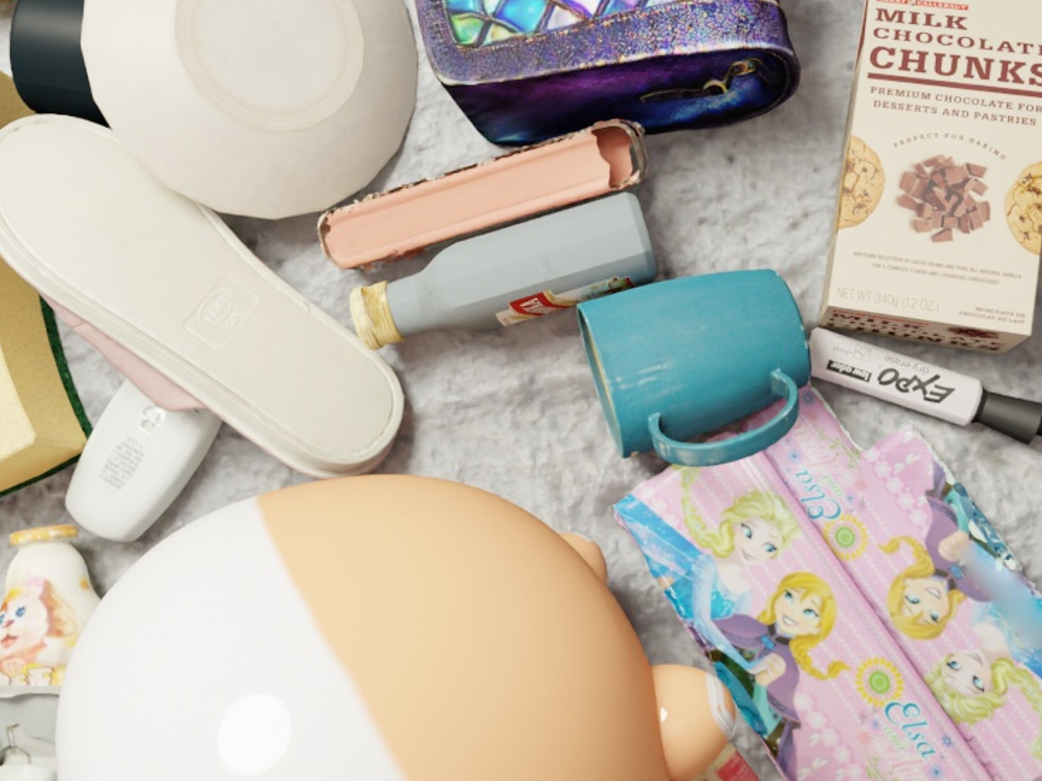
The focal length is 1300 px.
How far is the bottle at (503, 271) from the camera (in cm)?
69.3
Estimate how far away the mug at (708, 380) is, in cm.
65.4
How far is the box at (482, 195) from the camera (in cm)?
69.8
